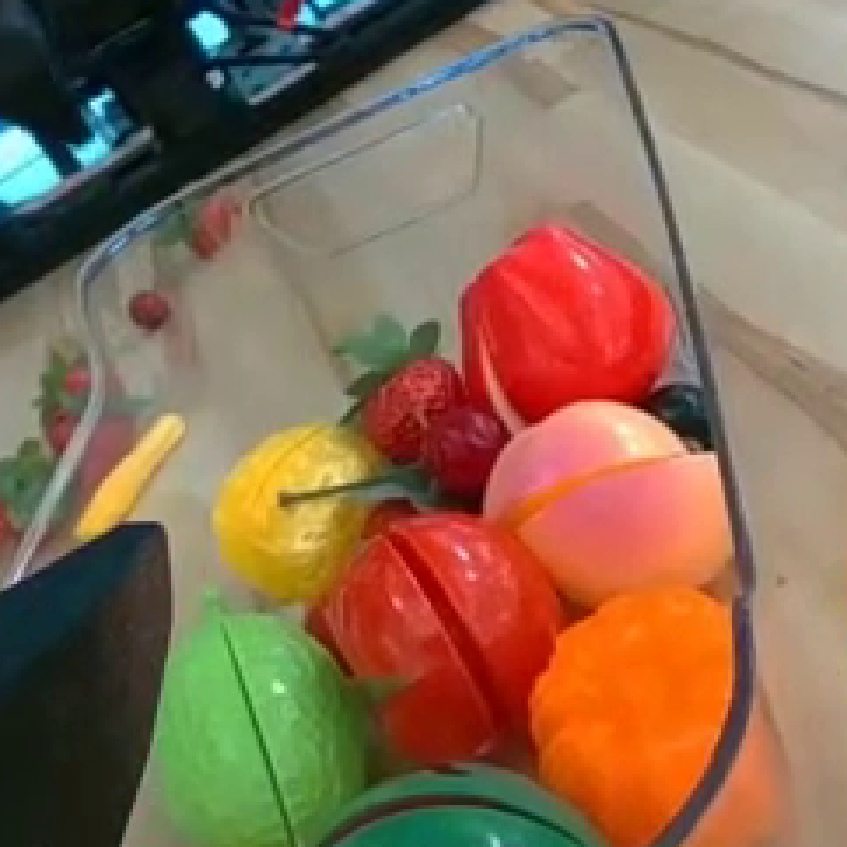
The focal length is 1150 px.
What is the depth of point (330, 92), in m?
0.720
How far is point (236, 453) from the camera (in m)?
0.441
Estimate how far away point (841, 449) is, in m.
0.292
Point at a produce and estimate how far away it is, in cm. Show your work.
Pixel: (260, 736)
Edge pixels: (180, 831), (320, 647)
Size in the image = √((320 − 180)² + (831 − 647)²) = 231 px
Physical size ≈ 4.8 cm
Depth = focal length × physical size / size in the image = 1150 × 4.8 / 231 = 23.9 cm
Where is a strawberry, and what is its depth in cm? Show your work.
Pixel: (463, 446)
Edge pixels: (441, 487), (480, 408)
Size in the image = √((480 − 441)² + (487 − 408)²) = 88 px
Physical size ≈ 2.3 cm
Depth = focal length × physical size / size in the image = 1150 × 2.3 / 88 = 30.1 cm
